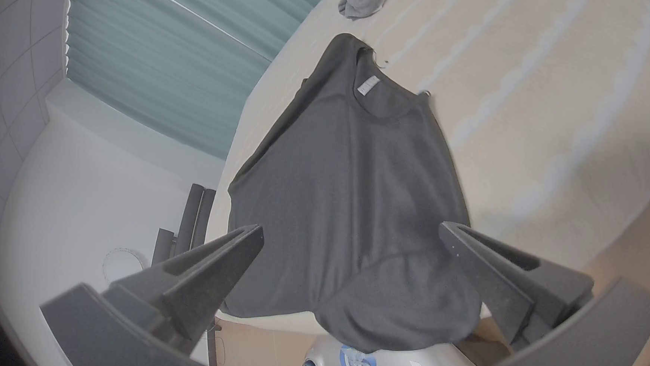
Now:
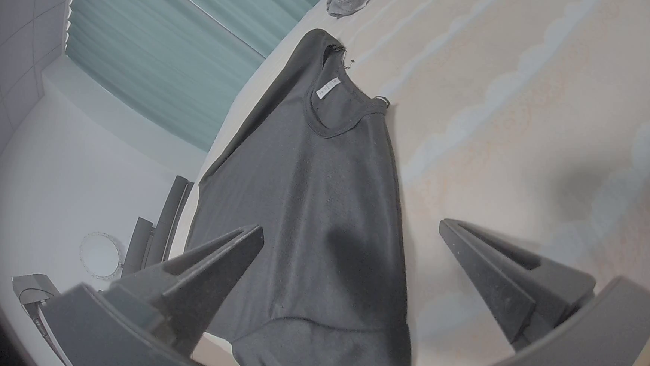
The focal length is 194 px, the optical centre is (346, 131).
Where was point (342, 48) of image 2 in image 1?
[371, 50]
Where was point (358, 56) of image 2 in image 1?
[390, 57]
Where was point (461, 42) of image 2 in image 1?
[477, 46]
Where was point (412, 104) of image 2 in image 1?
[448, 94]
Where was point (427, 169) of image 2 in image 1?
[467, 137]
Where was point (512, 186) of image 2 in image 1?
[522, 140]
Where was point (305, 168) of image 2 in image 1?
[365, 151]
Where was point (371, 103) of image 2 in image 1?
[418, 97]
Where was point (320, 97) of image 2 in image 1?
[363, 93]
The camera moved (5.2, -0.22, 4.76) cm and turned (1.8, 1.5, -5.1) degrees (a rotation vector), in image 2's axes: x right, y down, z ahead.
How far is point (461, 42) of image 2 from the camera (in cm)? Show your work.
Same point in image 1: (477, 46)
Lens distortion: too large to triangulate
Depth ≈ 12.7 cm
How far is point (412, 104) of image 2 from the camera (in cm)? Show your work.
Same point in image 1: (448, 94)
Lens distortion: too large to triangulate
Depth ≈ 13.3 cm
